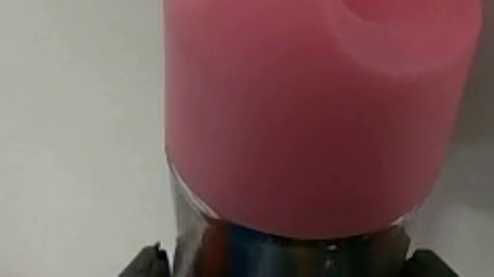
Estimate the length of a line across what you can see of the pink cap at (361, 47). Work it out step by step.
Real size ≈ 4.0 cm
Edge pixels: (165, 47), (474, 47)
Size in the image = 474 − 165 = 309 px
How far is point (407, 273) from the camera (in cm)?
12.9
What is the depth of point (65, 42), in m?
0.180
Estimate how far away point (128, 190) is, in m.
0.220
